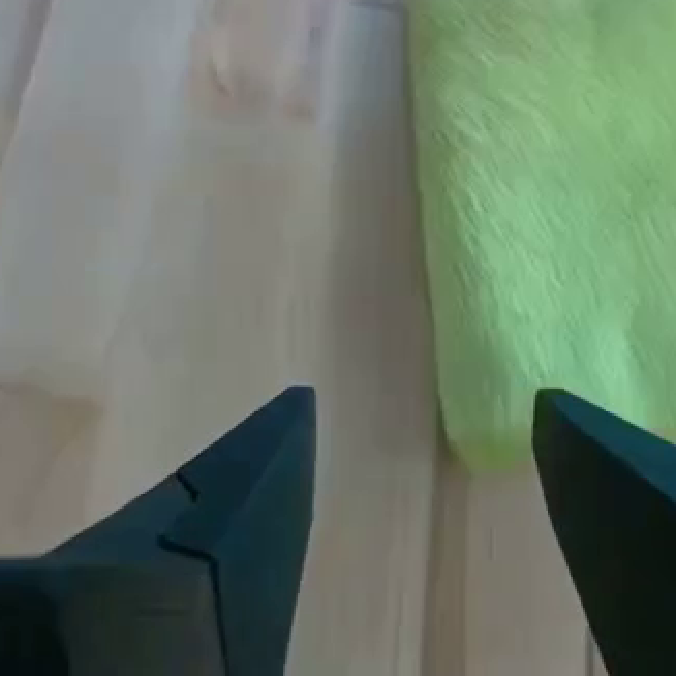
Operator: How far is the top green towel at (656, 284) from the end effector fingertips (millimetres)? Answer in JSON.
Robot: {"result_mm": 113}
